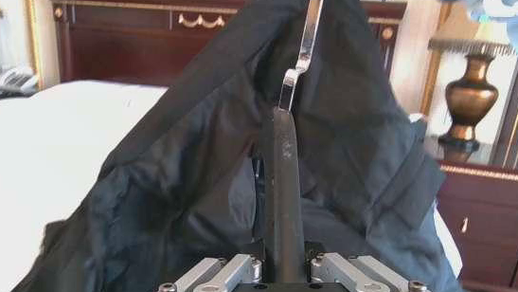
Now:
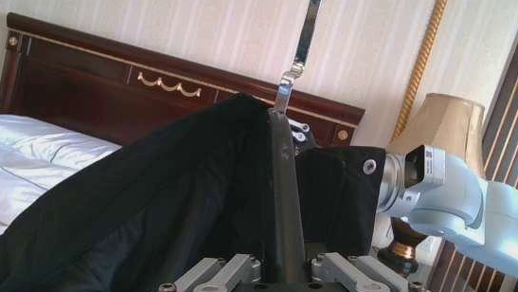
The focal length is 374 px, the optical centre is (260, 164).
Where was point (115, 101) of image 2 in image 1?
[163, 49]
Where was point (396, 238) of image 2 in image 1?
[455, 121]
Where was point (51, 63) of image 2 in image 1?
[97, 26]
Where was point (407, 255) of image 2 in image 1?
[467, 136]
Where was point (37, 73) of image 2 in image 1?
[87, 38]
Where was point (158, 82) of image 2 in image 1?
[199, 20]
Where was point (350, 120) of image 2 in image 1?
[394, 17]
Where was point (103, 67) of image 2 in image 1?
[145, 18]
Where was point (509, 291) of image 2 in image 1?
out of view
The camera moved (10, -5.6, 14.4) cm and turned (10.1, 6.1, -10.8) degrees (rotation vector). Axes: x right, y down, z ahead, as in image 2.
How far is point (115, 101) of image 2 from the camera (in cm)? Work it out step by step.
Match in image 1: (163, 49)
Lens distortion: small
Corrected for the turn = (163, 49) rotated by (-10.1, -6.1, 10.8) degrees = (142, 96)
Shift in x = 142 - 115 = 27 px
Pixels from centre = 142 - 260 = -118 px
Depth = (focal length · move right - pixels from centre · move ahead) / shift = (374 · 10 - (-118) · 14.4) / 27 = (3740 - (-1699.2)) / 27 = 5439.2 / 27 = 201.5 cm
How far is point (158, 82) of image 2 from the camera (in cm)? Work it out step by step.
Match in image 1: (199, 20)
Lens distortion: small
Corrected for the turn = (199, 20) rotated by (-10.1, -6.1, 10.8) degrees = (183, 77)
Shift in x = 183 - 158 = 25 px
Pixels from centre = 183 - 260 = -77 px
Depth = (focal length · move right - pixels from centre · move ahead) / shift = (374 · 10 - (-77) · 14.4) / 25 = (3740 - (-1108.8)) / 25 = 4848.8 / 25 = 194.0 cm
